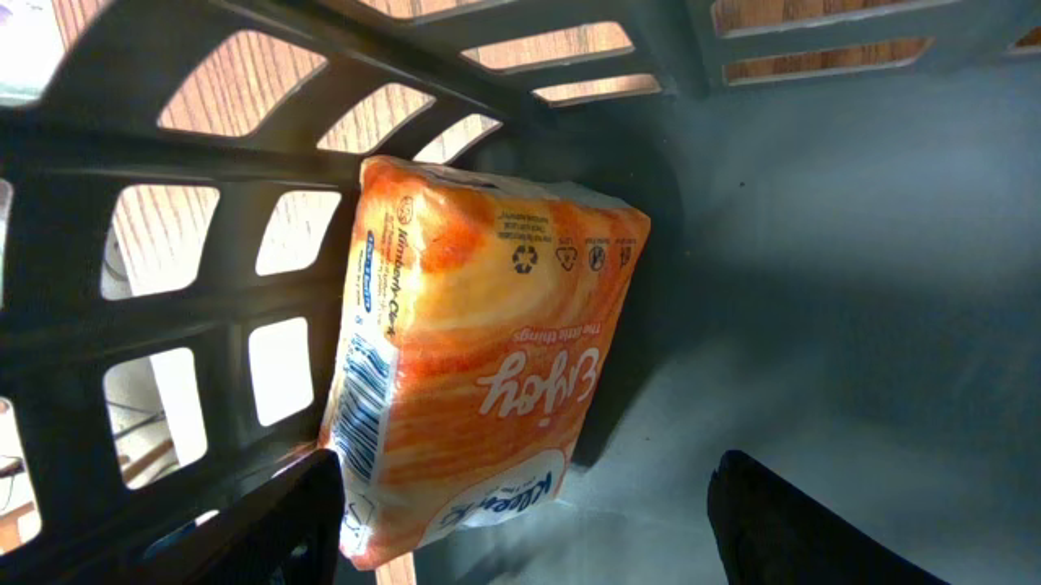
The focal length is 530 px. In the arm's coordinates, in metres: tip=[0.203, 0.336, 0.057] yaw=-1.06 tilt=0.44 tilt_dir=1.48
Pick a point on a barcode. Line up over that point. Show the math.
Barcode: at (366, 387)
Going straight down, the gripper lands at: (534, 458)
Offset right in the image ≈ -0.026 m
Offset up in the image ≈ 0.018 m
Image right, in the arm's axes = (cos(yaw), sin(yaw)) = (cos(-1.06), sin(-1.06)) = (0.489, -0.872)
Image up, in the arm's axes = (-sin(yaw), cos(yaw)) = (0.872, 0.489)
Move = offset right × image right + offset up × image up = -0.026 × (0.489, -0.872) + 0.018 × (0.872, 0.489) = (0.003, 0.031) m
Goal = tip + move = (0.203, 0.336) + (0.003, 0.031) = (0.206, 0.367) m
Distance to move = √(0.003² + 0.031²) = 0.031 m
Lined up before moving (within 0.02 m)? 0.031 ≥ 0.02, so no
